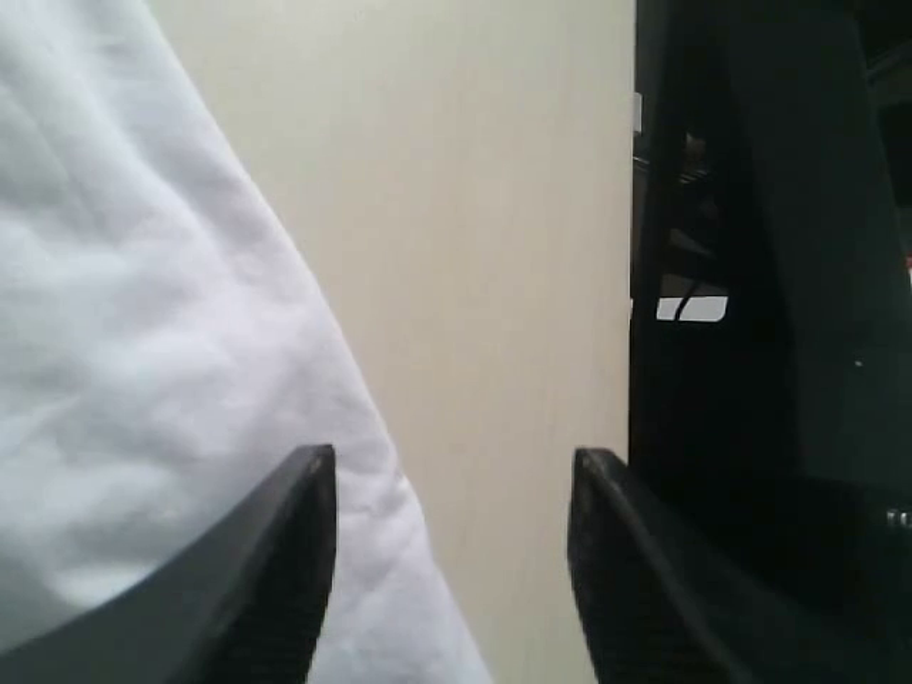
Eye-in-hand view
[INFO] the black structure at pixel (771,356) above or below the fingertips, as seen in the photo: above
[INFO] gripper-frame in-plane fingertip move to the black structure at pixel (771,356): right 7.0 inches, down 3.6 inches
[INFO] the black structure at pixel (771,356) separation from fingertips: 13.0 inches
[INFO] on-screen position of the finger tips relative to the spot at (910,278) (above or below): below
